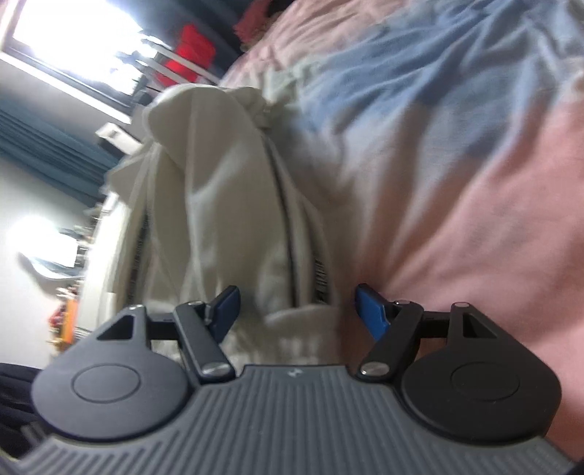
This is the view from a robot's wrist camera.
nearer the camera? pixel x=472, y=254 or pixel x=347, y=259
Use a full sentence.
=> The nearer to the camera, of pixel x=472, y=254 and pixel x=347, y=259, is pixel x=472, y=254.
Pixel x=394, y=345 closer than 3.6 cm to the lens?
=> no
I'd like the distance from the camera to pixel x=203, y=284. Use a full sentence.
=> From the lens, pixel x=203, y=284 is about 13.6 cm away.
Depth estimate for pixel x=150, y=78, please. Use a full sentence.
=> The estimated depth of pixel x=150, y=78 from the camera is 93.4 cm.
For this image, determine the depth of pixel x=230, y=245. Use a full sentence.
=> In this image, the depth of pixel x=230, y=245 is roughly 13.7 cm.
How far would I have to move to get from pixel x=347, y=259 to pixel x=394, y=345 in a straight line? Use a full sentence.
=> The estimated distance from pixel x=394, y=345 to pixel x=347, y=259 is 9.4 cm.
Say the depth of pixel x=332, y=51. Use a full sentence.
=> The camera is separated from pixel x=332, y=51 by 28.2 cm.
